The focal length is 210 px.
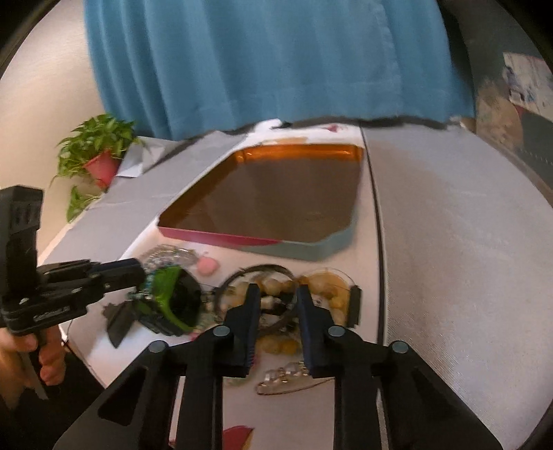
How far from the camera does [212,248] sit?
0.21 metres

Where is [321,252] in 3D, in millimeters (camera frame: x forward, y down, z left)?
(165, 14, -35)

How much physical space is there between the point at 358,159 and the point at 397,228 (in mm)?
170

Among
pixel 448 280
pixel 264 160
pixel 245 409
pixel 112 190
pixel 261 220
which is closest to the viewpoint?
pixel 245 409

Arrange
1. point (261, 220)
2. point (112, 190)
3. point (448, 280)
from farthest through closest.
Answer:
point (112, 190) → point (261, 220) → point (448, 280)

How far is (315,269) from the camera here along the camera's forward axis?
0.545 ft

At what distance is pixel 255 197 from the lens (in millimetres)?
280

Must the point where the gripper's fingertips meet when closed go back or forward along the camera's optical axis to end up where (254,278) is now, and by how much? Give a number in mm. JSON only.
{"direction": "forward", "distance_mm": 40}

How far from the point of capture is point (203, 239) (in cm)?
21.6

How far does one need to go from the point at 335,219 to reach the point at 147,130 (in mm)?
828

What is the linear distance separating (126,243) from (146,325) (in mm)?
198

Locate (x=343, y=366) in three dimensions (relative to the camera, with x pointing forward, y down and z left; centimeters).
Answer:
(5.9, 4.4, -2.2)

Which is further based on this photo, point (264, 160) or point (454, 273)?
point (264, 160)

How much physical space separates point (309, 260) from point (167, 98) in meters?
0.73

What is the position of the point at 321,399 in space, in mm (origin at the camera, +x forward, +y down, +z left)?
(91, 93, -25)

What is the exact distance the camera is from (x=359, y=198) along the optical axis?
0.23 metres

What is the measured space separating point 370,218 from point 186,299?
0.593 feet

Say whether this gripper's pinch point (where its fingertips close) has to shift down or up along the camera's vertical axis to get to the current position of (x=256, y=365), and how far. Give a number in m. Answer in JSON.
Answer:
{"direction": "down", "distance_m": 0.046}

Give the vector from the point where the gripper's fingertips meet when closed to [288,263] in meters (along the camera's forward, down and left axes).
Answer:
(0.047, -0.012, -0.008)

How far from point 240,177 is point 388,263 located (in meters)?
0.27

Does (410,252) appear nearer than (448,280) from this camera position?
No

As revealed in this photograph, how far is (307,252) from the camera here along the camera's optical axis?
167 mm

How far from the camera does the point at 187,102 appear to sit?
0.58m

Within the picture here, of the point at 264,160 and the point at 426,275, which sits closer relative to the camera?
the point at 426,275

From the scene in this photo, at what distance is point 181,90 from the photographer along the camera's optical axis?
0.55 meters

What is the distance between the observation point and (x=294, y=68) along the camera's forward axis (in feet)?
1.34

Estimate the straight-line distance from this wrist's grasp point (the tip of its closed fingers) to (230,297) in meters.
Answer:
0.04
